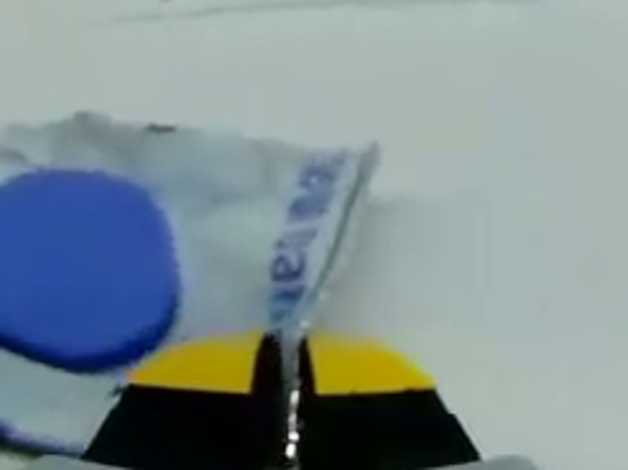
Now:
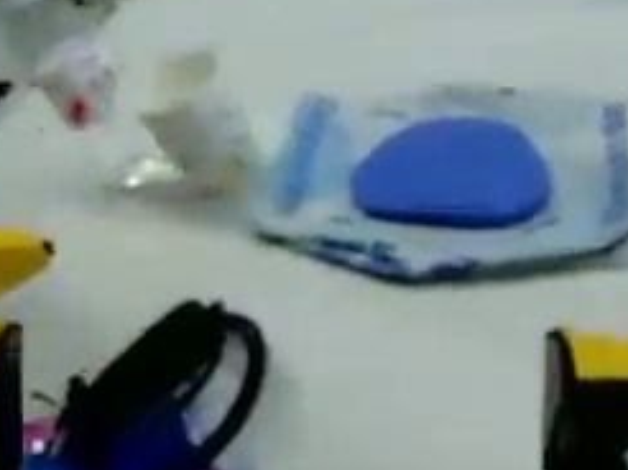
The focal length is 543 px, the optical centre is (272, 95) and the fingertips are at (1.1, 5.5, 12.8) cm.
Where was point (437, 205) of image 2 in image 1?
[8, 318]
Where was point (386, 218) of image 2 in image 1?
out of view
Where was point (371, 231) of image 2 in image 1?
out of view
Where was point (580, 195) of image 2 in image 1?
[222, 328]
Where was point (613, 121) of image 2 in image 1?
[315, 191]
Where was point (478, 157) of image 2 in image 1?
[83, 242]
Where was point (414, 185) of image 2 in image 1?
out of view
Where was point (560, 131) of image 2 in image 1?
[225, 199]
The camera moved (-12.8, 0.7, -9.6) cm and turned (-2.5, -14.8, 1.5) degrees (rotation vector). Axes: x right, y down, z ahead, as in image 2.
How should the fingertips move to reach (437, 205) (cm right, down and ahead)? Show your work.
In image 1: (8, 318)
Lens distortion: too large to triangulate
Estimated depth ≈ 26.2 cm
Right of the camera ≈ 8.4 cm
Down from the camera ≈ 5.6 cm
Offset = (right, down, depth) - fingertips = (8.4, 5.6, 26.2) - (1.1, 5.5, 12.8) = (7.3, 0.1, 13.4) cm
If I closed now, would that point be between the fingertips? no
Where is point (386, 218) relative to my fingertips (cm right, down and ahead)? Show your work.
In image 1: out of view, so can't triangulate
Estimated depth ≈ 27.4 cm
Right of the camera ≈ 6.0 cm
Down from the camera ≈ 6.4 cm
Offset = (right, down, depth) - fingertips = (6.0, 6.4, 27.4) - (1.1, 5.5, 12.8) = (4.9, 0.9, 14.6) cm
If I closed now, would that point be between the fingertips? no
